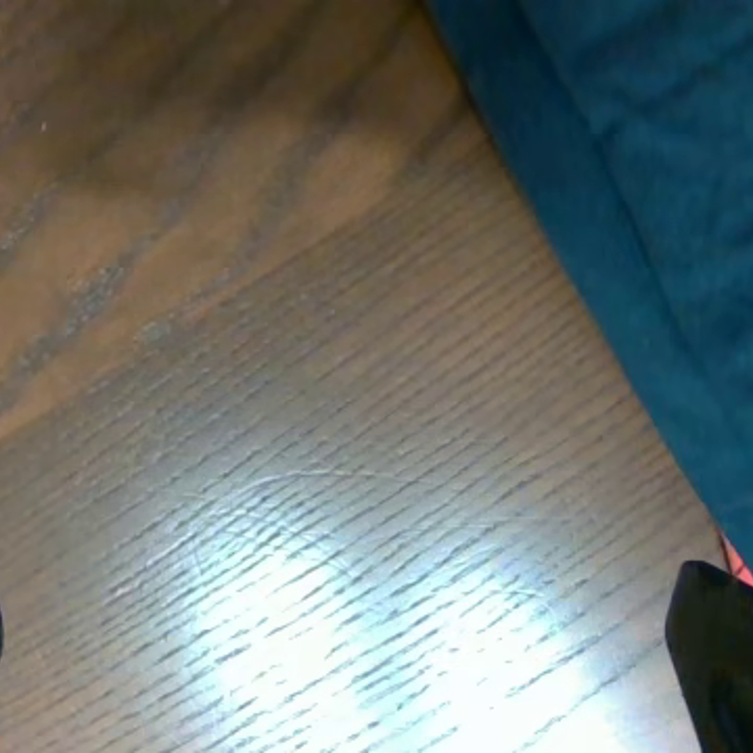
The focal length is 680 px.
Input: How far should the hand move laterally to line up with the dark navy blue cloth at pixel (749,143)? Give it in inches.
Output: Right: 3.9 in.
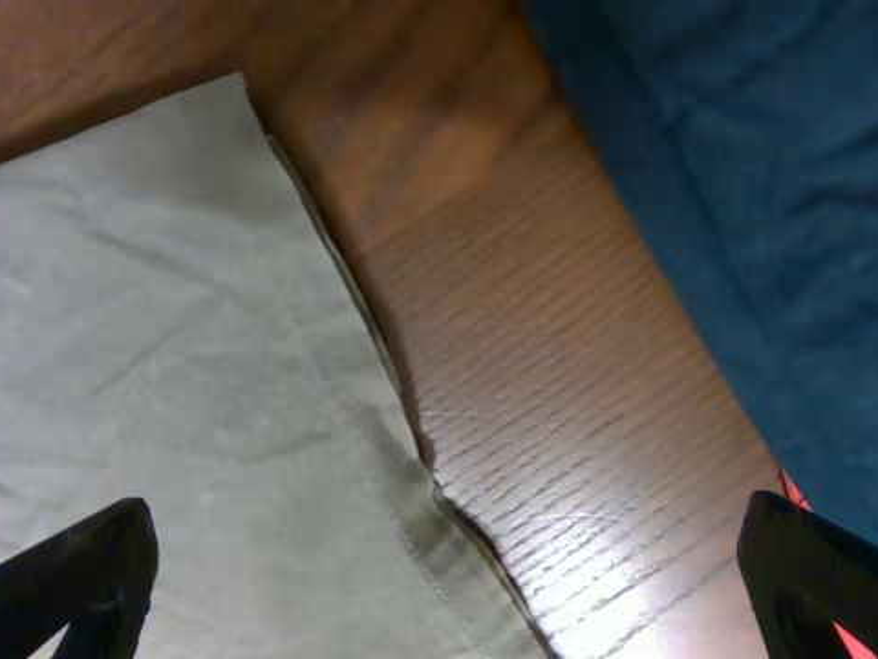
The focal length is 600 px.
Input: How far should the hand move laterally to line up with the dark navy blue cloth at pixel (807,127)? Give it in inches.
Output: Right: 3.9 in.
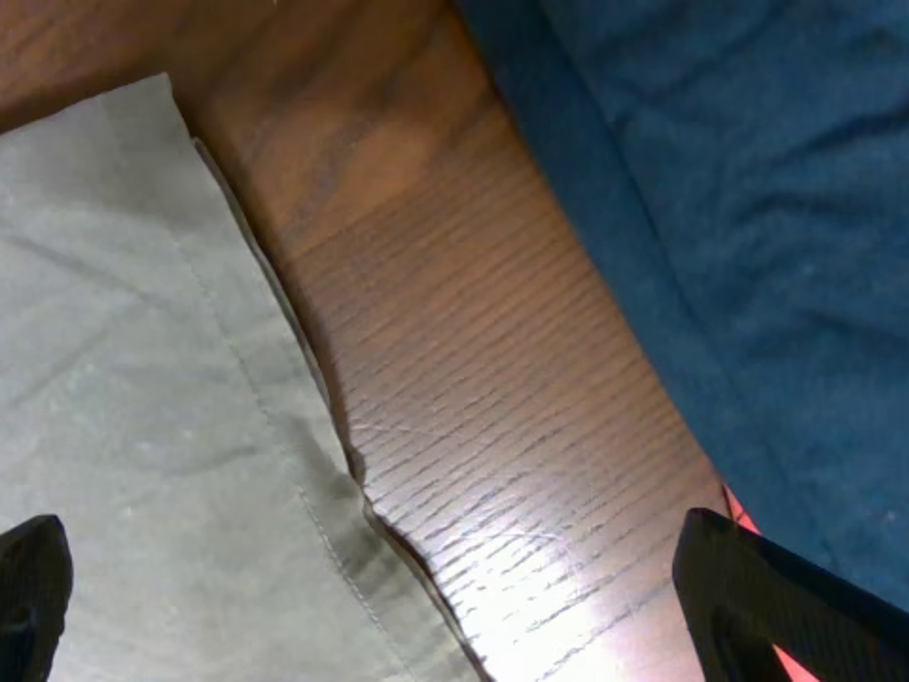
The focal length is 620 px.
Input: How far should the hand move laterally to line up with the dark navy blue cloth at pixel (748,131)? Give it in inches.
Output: Right: 3.9 in.
